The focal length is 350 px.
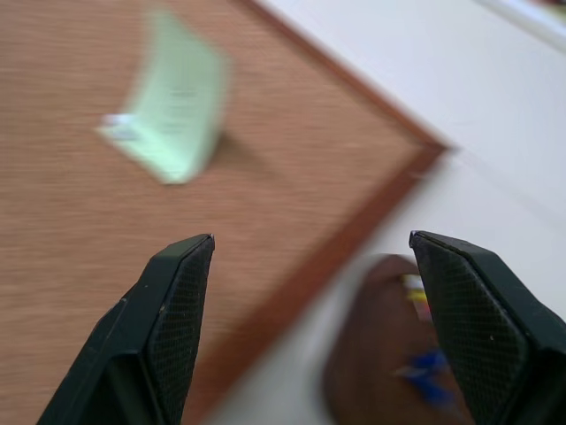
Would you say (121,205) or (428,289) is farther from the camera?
(121,205)

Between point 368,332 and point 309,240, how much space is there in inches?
1.98

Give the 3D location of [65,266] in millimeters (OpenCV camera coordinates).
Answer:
(-87, 22, 139)

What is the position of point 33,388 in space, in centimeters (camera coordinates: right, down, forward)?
(-8.4, 6.0, 11.6)

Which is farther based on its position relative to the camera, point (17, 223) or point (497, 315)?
point (17, 223)

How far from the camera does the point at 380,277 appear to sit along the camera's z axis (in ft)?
0.564

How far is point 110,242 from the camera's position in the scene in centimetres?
14.9

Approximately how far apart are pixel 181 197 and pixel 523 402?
0.480 feet

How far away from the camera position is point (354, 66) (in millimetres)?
275

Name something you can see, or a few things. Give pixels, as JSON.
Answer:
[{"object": "tray", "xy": [389, 354]}]

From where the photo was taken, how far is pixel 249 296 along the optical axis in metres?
0.149

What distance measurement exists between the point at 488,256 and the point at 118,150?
0.165 metres

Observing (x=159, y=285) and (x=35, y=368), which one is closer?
(x=159, y=285)

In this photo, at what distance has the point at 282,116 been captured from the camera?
214mm

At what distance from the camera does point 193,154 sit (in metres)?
0.183

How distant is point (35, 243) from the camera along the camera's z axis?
0.141 meters

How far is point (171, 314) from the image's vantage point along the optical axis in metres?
0.069

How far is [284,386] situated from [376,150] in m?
0.146
